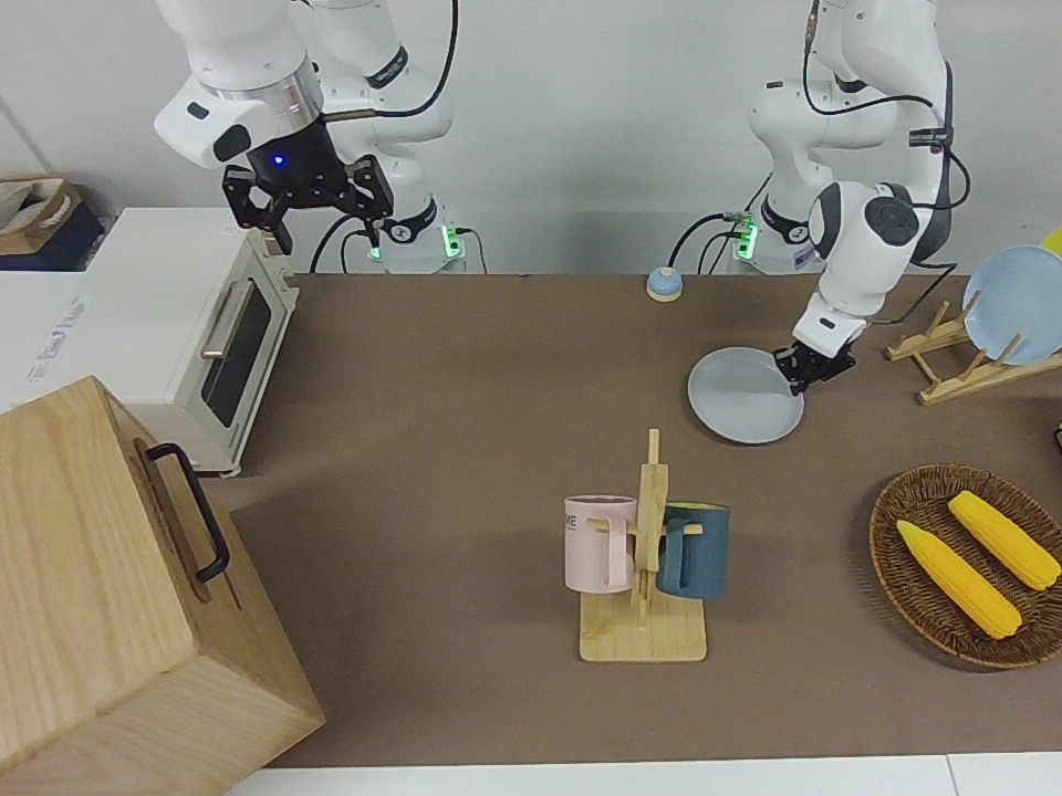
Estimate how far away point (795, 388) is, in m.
1.079
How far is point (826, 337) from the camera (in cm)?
89.2
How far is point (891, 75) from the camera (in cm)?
84.7
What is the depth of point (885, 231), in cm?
80.2
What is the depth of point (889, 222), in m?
0.805
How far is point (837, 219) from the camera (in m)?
0.869
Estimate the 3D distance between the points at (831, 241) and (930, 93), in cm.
21.6
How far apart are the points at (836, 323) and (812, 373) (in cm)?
15.8
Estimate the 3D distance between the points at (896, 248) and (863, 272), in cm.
4.8
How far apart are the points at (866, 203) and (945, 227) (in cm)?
14.7
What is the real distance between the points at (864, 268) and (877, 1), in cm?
31.7
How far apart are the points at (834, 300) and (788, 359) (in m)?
0.151
